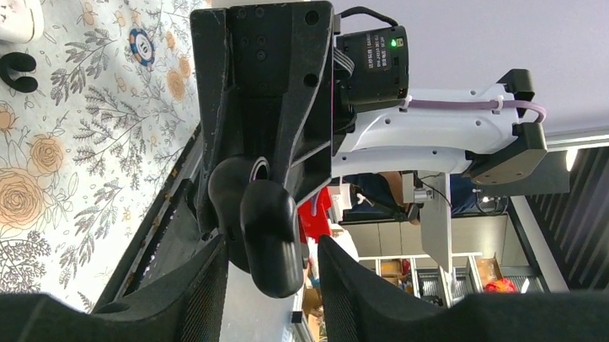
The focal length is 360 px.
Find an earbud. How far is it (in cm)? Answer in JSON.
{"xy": [16, 61], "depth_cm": 24.4}
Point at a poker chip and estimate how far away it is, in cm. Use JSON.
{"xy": [140, 43], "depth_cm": 39.4}
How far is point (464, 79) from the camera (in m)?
0.72
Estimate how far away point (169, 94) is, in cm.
44.2
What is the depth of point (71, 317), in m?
0.04
